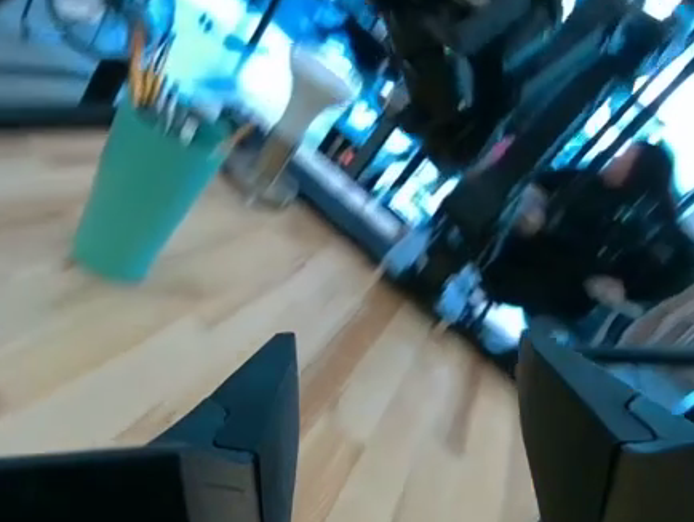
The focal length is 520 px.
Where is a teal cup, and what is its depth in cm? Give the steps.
Position in the image: (157, 168)
Opposite edges: (95, 178), (190, 208)
Apparent size = sqrt((190 - 95)^2 + (208 - 178)^2) = 100 px
Actual size: about 6.6 cm
Distance from the camera = focal length * actual size / apparent size = 520 * 6.6 / 100 = 34.3 cm
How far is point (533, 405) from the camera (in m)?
0.095
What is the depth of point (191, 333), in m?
0.403
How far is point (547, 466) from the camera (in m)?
0.087
